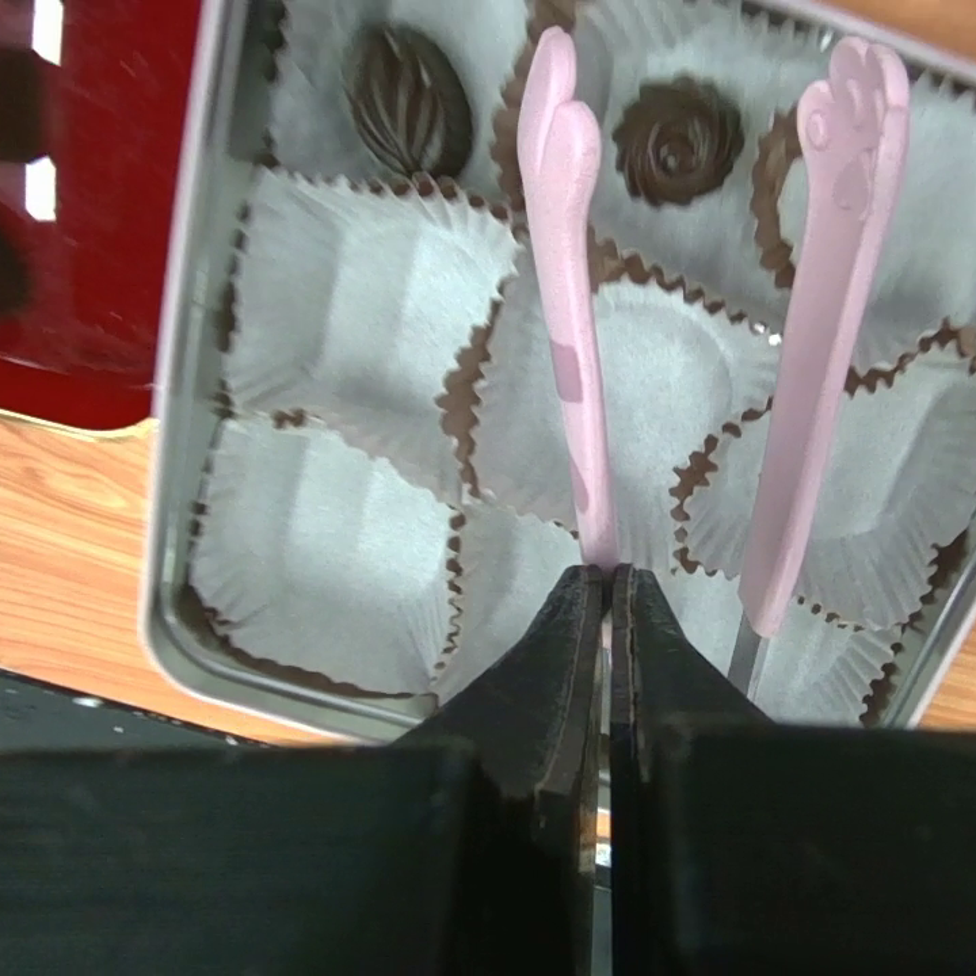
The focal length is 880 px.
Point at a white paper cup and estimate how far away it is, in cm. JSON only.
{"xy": [376, 266], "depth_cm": 21.7}
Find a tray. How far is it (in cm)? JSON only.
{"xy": [273, 689], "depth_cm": 21.9}
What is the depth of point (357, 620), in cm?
24.2
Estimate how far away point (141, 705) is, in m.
0.284
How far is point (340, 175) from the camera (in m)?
0.198
